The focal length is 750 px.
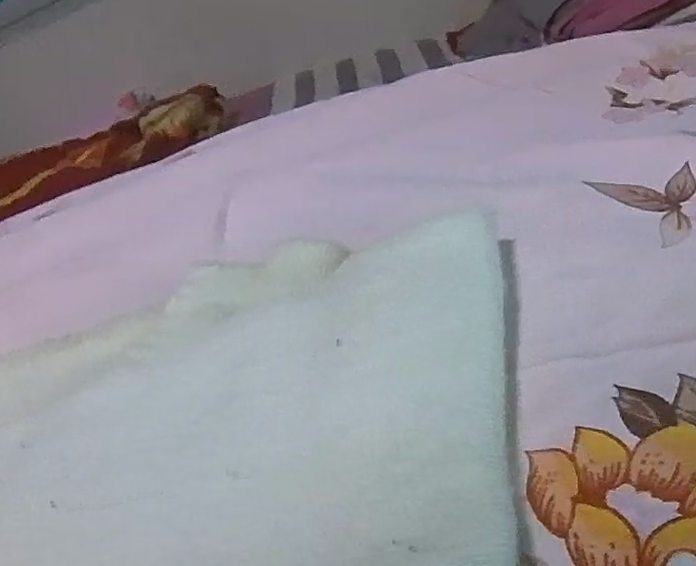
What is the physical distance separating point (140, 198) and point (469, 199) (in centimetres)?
21.5

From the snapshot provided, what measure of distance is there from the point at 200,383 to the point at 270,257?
0.077 meters

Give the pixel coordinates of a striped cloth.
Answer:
[378,67]

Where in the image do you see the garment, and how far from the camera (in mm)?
(197, 468), 211 mm

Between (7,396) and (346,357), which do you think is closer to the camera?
(346,357)

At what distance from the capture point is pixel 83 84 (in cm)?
182.6

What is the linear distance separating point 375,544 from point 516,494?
36 millimetres

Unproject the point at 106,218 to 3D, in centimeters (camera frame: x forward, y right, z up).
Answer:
(42.6, -14.3, 4.1)

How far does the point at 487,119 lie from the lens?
1.266ft

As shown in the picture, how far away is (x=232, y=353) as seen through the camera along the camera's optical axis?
0.257m

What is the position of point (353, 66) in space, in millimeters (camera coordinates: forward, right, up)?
(1724, -3, 512)

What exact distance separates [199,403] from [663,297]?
0.152 m

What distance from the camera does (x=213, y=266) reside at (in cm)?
31.9

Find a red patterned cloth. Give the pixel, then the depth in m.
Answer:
[97, 157], 1.337 m

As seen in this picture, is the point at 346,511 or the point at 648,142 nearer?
the point at 346,511

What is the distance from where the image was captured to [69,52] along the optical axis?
1791 mm

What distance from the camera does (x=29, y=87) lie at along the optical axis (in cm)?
181.7

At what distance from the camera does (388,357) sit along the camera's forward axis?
22.9cm

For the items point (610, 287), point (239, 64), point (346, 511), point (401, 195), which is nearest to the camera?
point (346, 511)

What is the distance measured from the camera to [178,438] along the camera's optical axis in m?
0.226
